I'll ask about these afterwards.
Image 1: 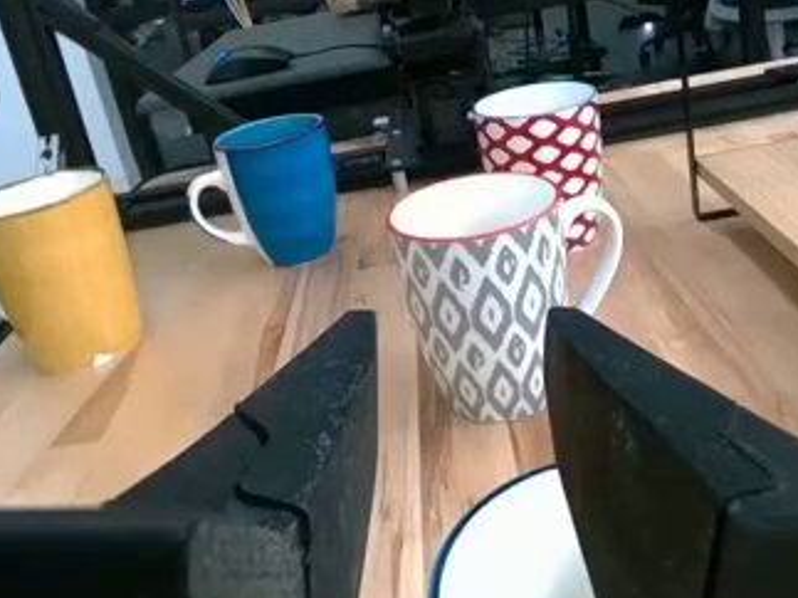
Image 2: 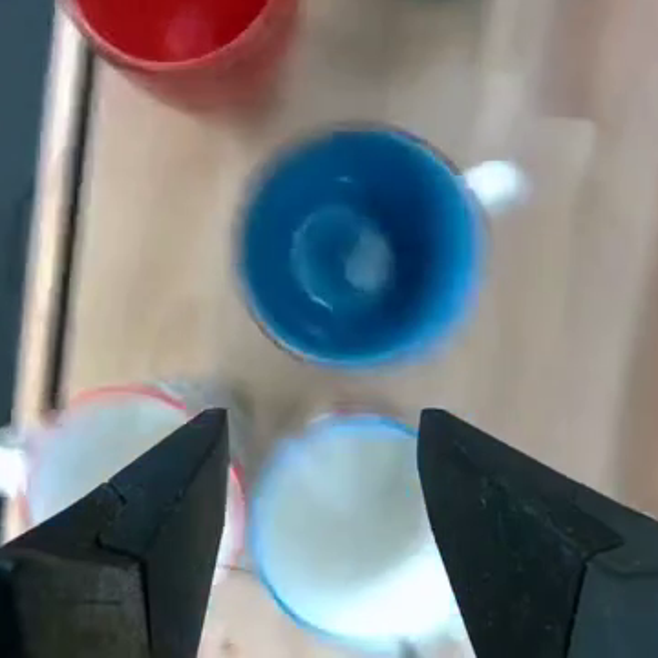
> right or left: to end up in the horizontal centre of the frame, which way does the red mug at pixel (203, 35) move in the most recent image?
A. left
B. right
B.
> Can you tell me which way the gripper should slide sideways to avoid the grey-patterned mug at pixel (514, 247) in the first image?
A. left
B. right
A.
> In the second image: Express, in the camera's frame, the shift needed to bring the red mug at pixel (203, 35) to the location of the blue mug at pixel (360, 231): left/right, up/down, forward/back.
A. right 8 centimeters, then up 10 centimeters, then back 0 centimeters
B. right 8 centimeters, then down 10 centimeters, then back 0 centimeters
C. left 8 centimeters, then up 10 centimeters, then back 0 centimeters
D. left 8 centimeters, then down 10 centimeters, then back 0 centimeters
B.
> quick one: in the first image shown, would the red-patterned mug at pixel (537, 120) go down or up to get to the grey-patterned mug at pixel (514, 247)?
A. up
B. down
B.
